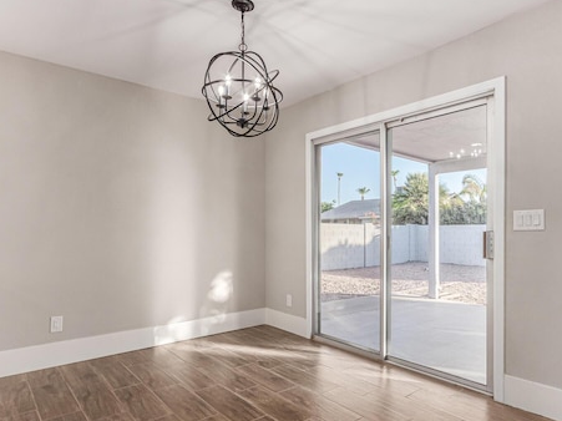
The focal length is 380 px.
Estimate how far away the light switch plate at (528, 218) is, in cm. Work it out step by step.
Edges: (512, 220), (545, 220)
True span: about 21.0 cm
Apparent span = 545 - 512 = 33 px
Distance from the camera = focal length * true span / apparent span = 380 * 21.0 / 33 = 241.8 cm
